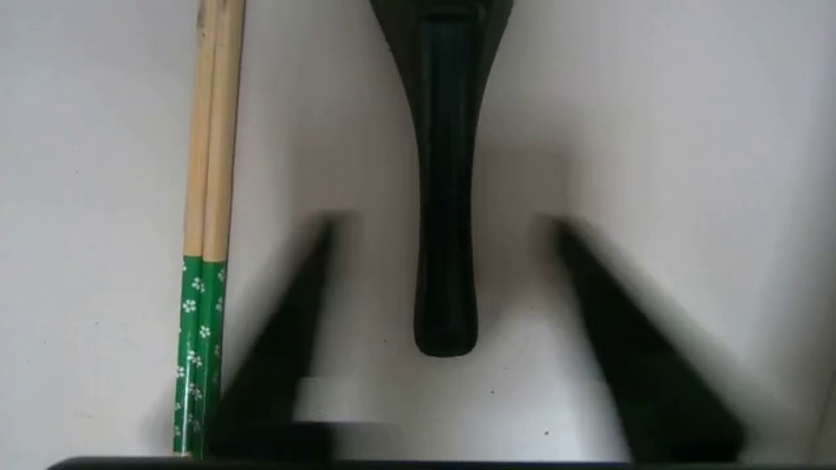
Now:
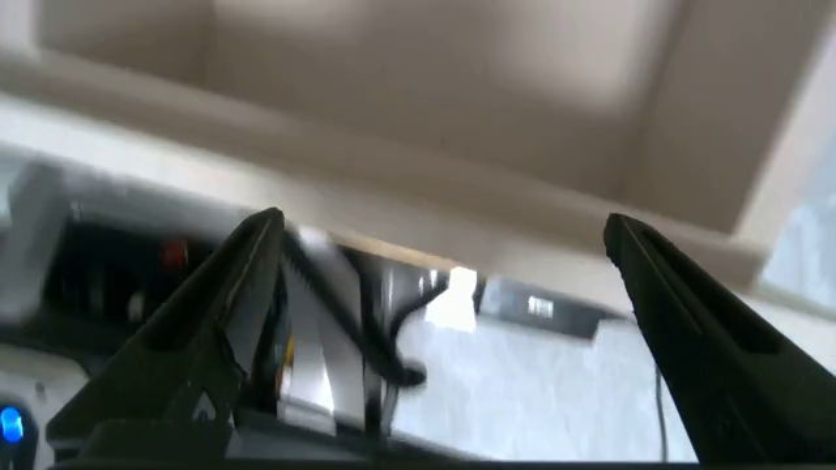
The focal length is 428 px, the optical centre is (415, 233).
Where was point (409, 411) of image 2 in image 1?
out of view
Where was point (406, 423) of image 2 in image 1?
out of view
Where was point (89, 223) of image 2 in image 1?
out of view
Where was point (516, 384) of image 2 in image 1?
out of view
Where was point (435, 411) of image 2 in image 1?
out of view
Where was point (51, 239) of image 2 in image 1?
out of view
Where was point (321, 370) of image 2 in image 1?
out of view
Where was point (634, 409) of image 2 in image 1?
out of view
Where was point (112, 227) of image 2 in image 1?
out of view
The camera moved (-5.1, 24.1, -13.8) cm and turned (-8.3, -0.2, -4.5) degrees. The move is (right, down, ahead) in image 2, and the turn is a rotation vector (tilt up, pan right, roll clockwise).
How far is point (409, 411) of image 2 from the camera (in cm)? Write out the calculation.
Same point in image 1: out of view, so can't triangulate
Depth by eye ≈ 81.8 cm
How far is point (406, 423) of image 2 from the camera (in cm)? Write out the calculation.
Same point in image 1: out of view, so can't triangulate
Depth by eye ≈ 82.0 cm
